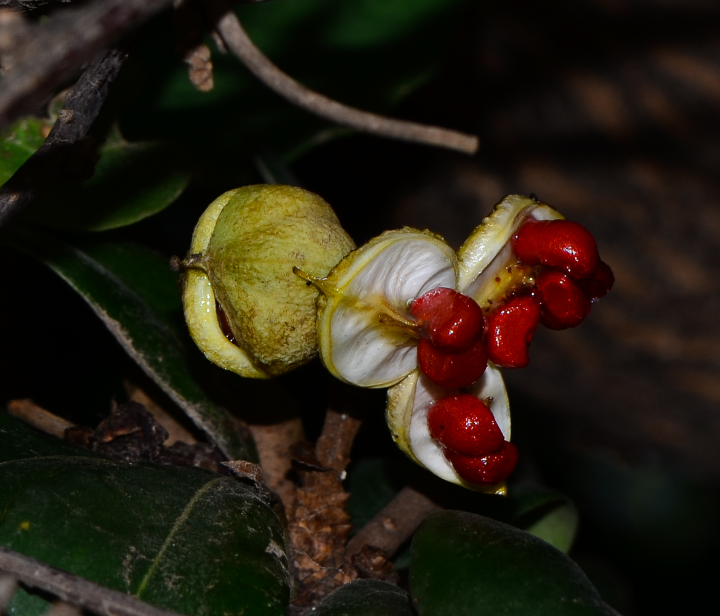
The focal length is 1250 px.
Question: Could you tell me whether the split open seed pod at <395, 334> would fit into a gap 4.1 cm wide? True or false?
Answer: True

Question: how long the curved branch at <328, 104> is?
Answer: 2.3 cm

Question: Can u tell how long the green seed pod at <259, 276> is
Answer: 1.2 cm

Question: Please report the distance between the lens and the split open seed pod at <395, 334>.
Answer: 8.0 cm

